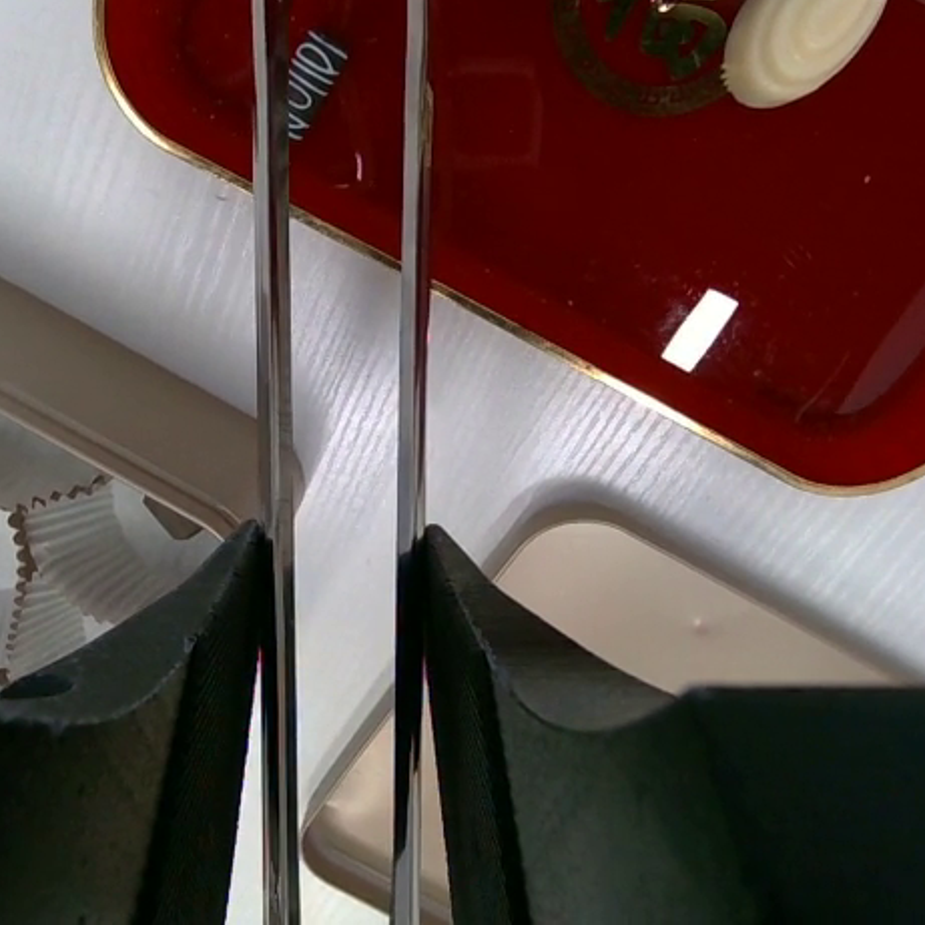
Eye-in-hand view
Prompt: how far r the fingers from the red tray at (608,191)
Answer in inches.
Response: I'd put it at 4.7 inches.

